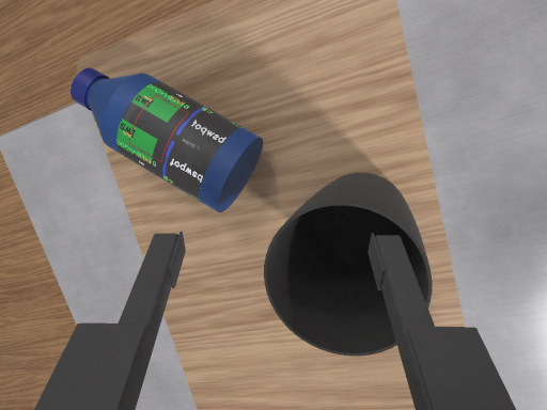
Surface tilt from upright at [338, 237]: 90 deg
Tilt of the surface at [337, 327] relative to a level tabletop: 89 deg
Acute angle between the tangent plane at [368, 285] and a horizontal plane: 86 deg
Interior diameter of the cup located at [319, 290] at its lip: 8.1 cm
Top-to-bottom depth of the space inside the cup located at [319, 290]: 10.9 cm
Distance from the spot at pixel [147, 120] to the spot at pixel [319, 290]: 16.4 cm
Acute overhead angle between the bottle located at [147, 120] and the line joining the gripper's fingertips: 26 deg
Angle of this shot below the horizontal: 68 deg
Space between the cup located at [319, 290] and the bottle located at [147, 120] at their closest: 5.3 cm
